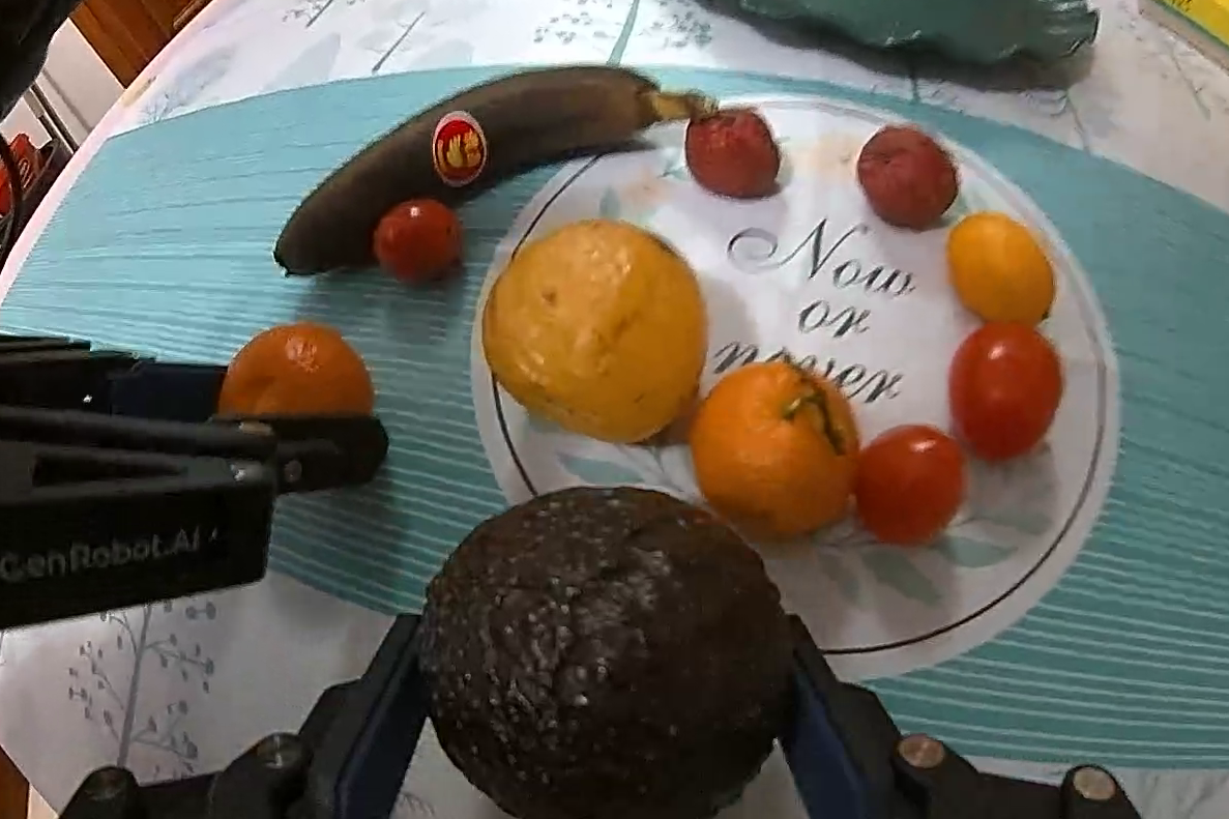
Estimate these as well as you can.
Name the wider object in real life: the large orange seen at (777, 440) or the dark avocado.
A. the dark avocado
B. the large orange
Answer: A
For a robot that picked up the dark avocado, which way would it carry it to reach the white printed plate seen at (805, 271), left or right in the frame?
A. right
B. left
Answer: A
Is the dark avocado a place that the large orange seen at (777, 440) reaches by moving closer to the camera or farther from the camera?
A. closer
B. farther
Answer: A
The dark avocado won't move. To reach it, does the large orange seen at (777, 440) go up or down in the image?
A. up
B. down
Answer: B
